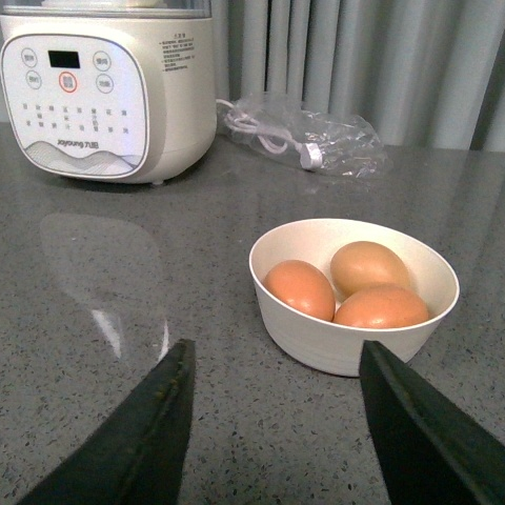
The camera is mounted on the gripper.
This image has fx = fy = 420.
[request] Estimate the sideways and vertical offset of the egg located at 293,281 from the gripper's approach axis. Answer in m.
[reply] 0.024 metres right, 0.061 metres down.
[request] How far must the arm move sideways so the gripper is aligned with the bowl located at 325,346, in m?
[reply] 0.036 metres right.
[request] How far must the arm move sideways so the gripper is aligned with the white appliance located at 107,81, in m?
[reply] 0.125 metres left.
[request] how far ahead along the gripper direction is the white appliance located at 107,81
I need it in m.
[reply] 0.327 metres.
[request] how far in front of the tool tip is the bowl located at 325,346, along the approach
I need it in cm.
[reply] 8.4 centimetres.
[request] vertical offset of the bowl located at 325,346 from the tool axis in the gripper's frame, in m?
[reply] 0.074 metres down.
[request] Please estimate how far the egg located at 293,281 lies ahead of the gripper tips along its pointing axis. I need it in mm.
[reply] 124 millimetres.
